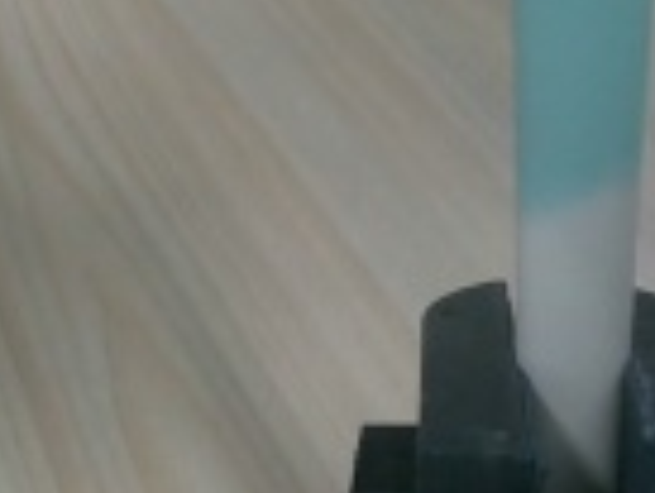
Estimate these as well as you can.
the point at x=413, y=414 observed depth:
5.9 inches
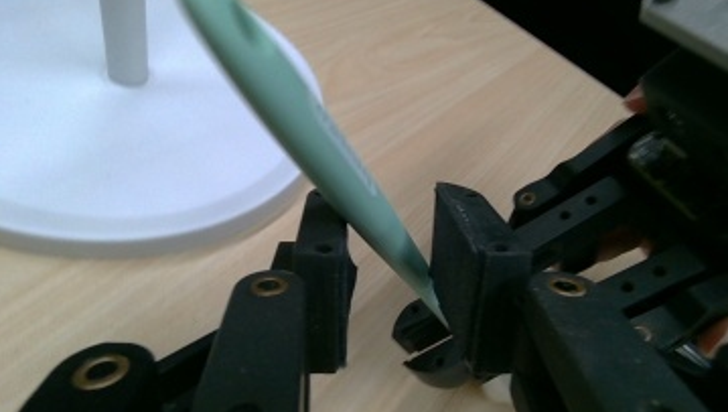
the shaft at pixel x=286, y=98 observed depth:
3.0 inches
